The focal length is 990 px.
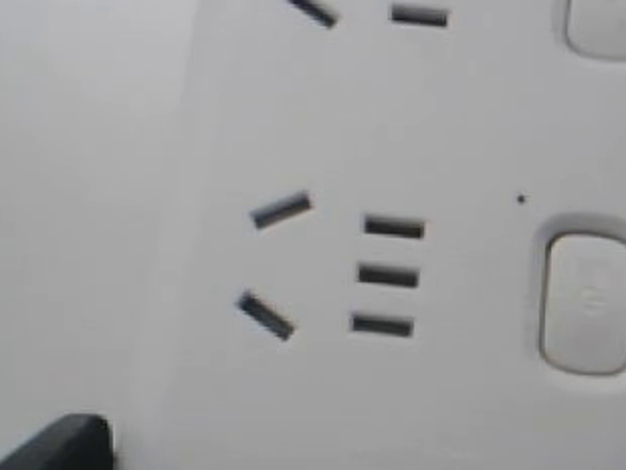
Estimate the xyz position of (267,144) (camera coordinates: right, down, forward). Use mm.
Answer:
(-6, -11, 126)

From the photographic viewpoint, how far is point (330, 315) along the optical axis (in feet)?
0.392

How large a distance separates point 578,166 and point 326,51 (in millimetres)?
36

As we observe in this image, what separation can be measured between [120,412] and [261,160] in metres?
0.048

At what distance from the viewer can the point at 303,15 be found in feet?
0.428

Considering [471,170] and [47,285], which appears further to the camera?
[47,285]

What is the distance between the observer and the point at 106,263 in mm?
155

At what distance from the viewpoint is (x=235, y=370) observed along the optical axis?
0.388 feet

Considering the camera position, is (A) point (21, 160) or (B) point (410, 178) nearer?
(B) point (410, 178)

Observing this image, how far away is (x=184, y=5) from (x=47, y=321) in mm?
55

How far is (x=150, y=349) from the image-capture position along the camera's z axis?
0.121 m

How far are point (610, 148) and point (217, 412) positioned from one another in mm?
59

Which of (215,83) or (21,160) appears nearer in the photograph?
(215,83)

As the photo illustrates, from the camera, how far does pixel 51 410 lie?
15.0cm

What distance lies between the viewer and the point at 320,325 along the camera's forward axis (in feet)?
0.391

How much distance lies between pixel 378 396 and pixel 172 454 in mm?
26

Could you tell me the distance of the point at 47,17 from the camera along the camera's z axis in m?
0.166

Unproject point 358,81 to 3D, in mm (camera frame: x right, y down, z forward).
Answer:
(6, -20, 127)

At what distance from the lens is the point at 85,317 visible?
0.153 metres

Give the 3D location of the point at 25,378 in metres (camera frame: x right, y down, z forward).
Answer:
(-0.042, 0.021, 0.151)
